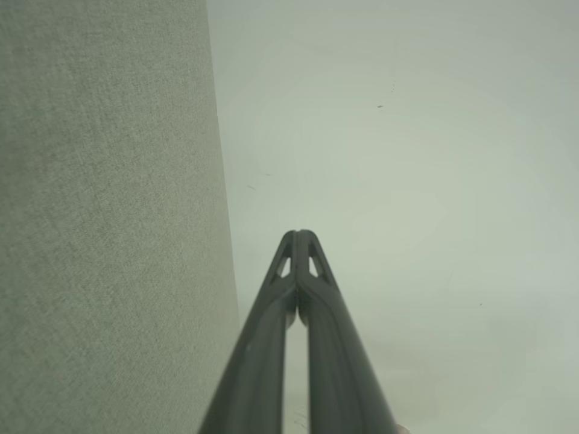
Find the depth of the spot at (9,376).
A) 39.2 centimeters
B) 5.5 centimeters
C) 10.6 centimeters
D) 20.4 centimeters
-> C)
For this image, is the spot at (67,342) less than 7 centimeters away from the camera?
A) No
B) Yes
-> A)
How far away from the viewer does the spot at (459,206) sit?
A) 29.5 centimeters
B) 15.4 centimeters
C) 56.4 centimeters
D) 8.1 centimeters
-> C)
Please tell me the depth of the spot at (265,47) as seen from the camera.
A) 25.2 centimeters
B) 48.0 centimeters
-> B)
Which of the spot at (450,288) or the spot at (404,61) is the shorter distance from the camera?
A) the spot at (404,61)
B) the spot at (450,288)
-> A)
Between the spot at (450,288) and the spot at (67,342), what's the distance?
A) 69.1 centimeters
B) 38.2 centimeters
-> A)
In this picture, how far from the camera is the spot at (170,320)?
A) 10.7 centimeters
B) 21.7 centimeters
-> B)
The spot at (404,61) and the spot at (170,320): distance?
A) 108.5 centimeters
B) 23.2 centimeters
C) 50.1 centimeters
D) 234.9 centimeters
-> C)
